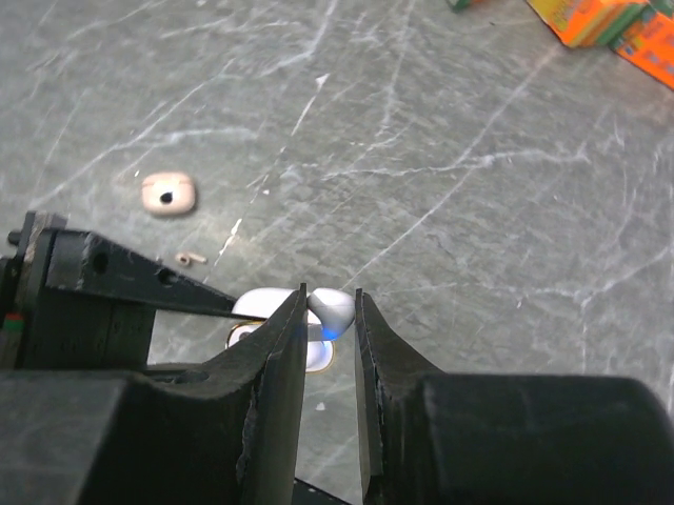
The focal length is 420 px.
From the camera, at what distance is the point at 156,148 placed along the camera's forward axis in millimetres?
465

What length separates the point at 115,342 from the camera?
188 mm

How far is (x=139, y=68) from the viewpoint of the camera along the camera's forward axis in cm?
48.0

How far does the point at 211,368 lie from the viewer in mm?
79

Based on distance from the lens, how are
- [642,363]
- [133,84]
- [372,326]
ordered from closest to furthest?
1. [372,326]
2. [133,84]
3. [642,363]

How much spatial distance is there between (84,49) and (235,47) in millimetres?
170

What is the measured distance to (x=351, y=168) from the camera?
49.9 cm

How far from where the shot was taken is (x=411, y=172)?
0.511 meters

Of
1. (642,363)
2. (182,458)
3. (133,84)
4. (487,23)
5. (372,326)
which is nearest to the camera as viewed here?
(182,458)

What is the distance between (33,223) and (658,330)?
0.647 m

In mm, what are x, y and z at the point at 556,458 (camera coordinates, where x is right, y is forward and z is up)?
(15, 30, -15)

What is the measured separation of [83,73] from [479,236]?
1.645 feet

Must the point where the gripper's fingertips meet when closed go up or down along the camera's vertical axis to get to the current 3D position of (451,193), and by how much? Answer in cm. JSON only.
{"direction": "up", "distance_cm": 8.9}

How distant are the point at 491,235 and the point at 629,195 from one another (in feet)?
0.714

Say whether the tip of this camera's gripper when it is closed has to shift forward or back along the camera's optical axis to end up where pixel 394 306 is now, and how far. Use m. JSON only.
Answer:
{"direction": "forward", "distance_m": 0.325}

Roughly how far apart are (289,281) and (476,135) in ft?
1.004

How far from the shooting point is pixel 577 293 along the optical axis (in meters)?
0.516

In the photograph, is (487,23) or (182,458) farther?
(487,23)

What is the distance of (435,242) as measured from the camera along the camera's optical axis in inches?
19.60

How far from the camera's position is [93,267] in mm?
145

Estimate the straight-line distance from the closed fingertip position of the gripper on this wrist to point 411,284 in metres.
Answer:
0.344

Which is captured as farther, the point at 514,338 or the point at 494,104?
the point at 494,104

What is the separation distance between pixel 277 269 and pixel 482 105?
34.5cm

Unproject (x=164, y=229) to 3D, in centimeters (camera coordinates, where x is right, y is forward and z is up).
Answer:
(-19.6, 45.0, 2.2)

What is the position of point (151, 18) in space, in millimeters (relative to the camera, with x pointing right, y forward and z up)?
(-233, 494, 280)

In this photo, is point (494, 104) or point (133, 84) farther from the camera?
point (494, 104)

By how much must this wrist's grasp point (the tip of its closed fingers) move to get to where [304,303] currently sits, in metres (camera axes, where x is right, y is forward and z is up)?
(-0.007, -0.019, 0.002)
